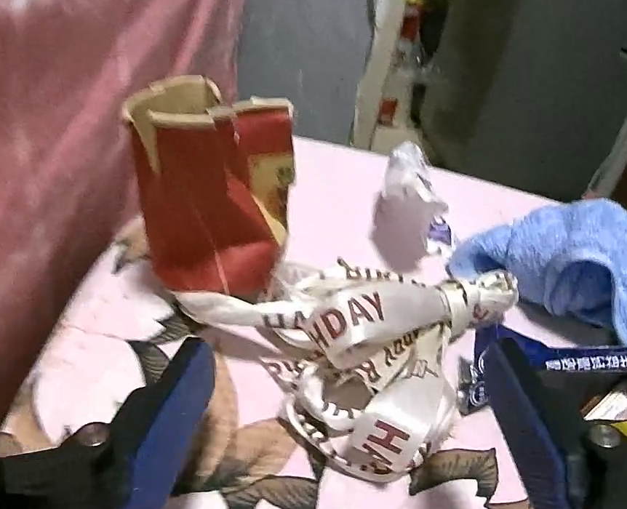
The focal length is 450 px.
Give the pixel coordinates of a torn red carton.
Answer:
[206, 203]

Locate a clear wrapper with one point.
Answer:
(409, 175)

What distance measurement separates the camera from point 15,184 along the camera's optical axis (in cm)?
15.3

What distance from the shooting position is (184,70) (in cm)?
35.0

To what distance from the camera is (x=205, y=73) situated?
0.434m

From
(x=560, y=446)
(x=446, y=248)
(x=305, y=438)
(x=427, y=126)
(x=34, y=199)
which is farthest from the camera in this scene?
(x=427, y=126)

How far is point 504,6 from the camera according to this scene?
3.106ft

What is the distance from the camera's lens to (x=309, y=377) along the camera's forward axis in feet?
0.499

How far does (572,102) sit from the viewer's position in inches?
41.07

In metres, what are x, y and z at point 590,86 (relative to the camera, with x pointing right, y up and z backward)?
(0.769, 0.462, -1.008)

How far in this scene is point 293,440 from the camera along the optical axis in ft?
0.480

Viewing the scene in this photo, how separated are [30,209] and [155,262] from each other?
0.065 meters

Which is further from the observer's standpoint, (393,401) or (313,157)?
(313,157)

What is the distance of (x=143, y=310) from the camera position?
17.7 cm

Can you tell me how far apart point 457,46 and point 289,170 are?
4.365ft

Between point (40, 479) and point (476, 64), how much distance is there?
130.8cm

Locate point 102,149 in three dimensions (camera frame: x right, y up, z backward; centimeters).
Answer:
(-12.1, 5.8, -23.0)

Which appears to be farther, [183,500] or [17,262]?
[17,262]

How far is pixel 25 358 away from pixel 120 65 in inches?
6.68

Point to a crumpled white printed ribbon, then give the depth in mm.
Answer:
(366, 342), 142 mm
